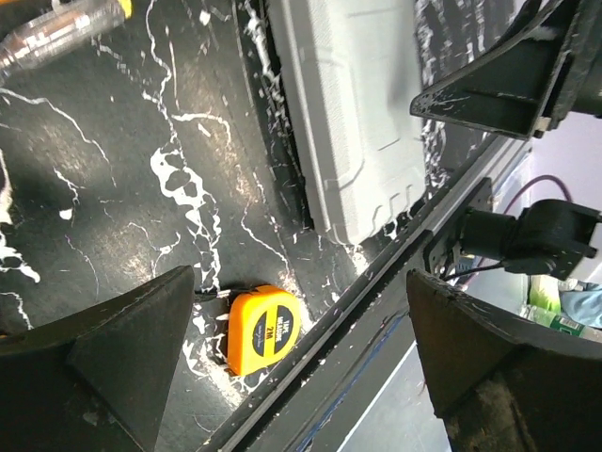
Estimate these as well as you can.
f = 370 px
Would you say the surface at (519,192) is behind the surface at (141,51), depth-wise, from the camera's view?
yes

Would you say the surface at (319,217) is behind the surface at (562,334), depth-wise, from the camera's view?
yes

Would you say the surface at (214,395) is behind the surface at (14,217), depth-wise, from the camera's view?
yes

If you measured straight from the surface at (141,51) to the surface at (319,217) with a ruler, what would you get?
16cm

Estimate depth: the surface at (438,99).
26cm

